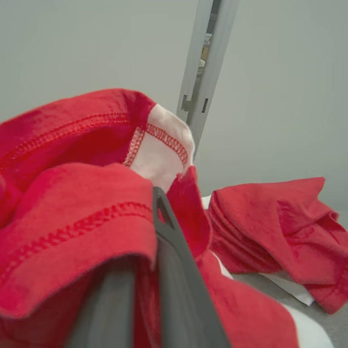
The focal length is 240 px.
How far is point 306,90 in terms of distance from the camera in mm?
646

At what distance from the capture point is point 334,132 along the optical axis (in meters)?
0.723

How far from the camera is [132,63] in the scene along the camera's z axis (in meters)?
0.516

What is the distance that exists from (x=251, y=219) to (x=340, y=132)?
60.4cm

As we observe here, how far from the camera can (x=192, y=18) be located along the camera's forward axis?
50.5 cm

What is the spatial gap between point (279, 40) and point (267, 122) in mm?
193

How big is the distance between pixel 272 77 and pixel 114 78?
0.379 m

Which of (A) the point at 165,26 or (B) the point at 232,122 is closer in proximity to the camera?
(A) the point at 165,26

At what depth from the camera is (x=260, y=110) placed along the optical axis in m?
0.643

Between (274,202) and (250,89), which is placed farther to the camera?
(250,89)

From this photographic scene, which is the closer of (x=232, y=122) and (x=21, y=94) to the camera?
(x=21, y=94)

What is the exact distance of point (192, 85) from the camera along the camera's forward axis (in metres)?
0.578

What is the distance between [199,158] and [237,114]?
0.479ft

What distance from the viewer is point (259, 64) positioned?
1.925 feet

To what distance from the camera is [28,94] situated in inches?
19.14

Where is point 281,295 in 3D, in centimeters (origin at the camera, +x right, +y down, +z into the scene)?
(12.1, 13.8, 28.7)

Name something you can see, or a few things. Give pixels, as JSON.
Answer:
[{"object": "cloth", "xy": [46, 232]}]

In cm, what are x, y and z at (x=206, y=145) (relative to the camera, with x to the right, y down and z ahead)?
(8.4, -7.6, 65.2)
